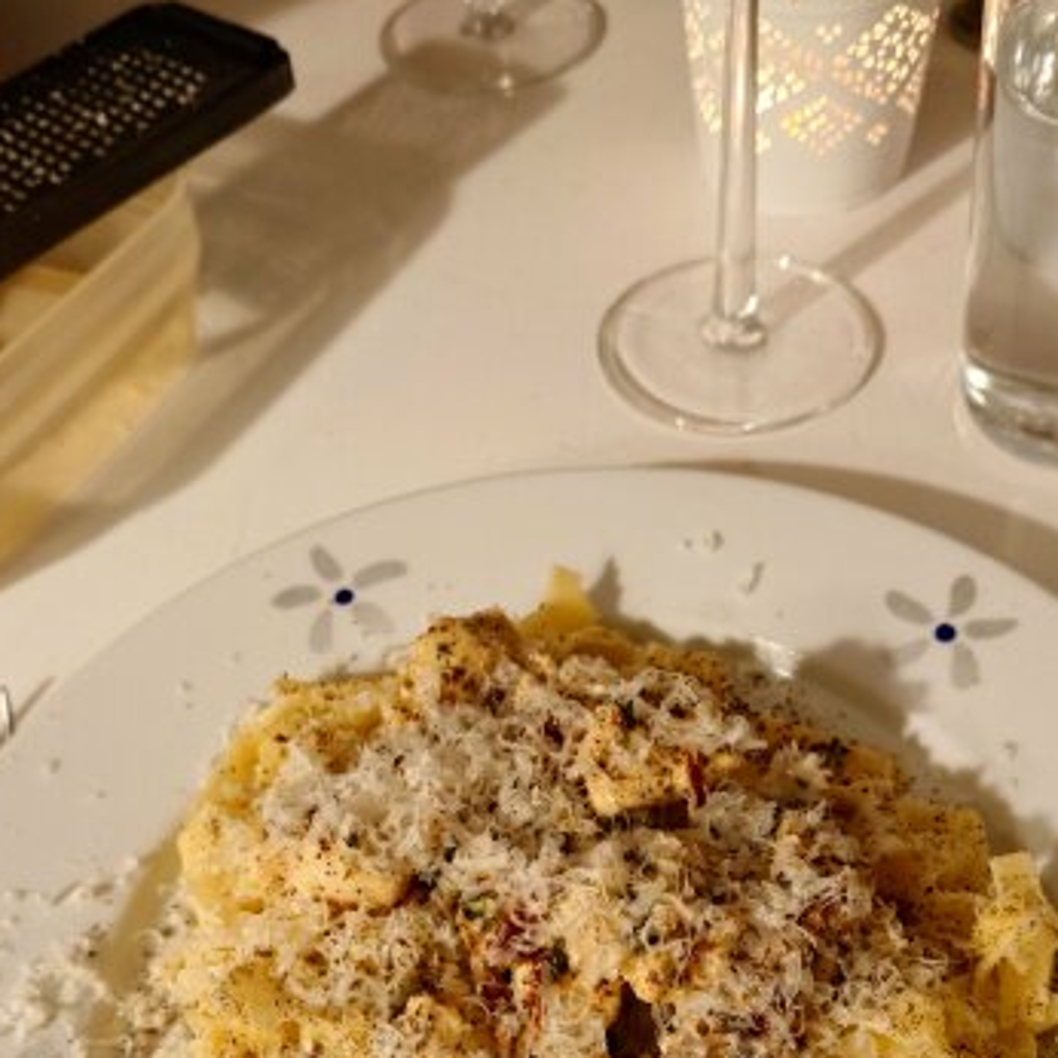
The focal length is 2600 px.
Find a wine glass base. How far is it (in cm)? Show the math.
Location: (738, 377)
Edges: (600, 356), (879, 344)
Size in the image = √((879 − 600)² + (356 − 344)²) = 279 px
Actual size ≈ 7.1 cm
Depth = focal length × actual size / size in the image = 2600 × 7.1 / 279 = 66.2 cm
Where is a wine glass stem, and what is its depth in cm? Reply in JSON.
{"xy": [738, 166], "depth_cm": 65.4}
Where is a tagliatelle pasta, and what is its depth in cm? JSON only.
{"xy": [582, 1019], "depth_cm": 50.5}
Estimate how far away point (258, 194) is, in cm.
72.4
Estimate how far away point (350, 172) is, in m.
0.730
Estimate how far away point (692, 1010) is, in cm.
50.1
